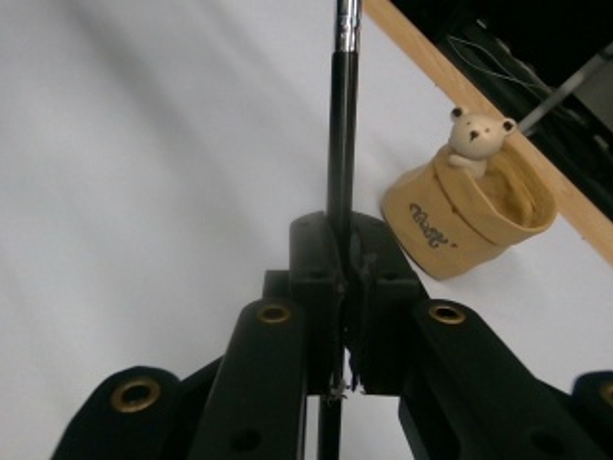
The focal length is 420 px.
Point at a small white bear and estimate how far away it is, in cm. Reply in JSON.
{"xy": [479, 131], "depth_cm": 22.5}
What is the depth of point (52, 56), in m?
0.272
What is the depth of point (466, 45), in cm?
188.6
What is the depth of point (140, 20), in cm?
31.8
